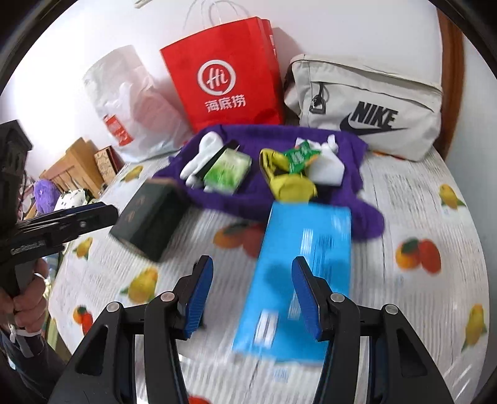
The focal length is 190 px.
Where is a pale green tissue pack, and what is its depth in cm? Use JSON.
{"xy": [228, 171], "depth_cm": 30.2}
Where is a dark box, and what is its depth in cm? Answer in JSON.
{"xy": [145, 226], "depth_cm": 23.1}
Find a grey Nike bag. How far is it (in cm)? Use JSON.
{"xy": [392, 110], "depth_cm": 24.1}
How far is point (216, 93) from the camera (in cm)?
35.7
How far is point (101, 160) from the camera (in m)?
0.701
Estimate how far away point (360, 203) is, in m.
0.205
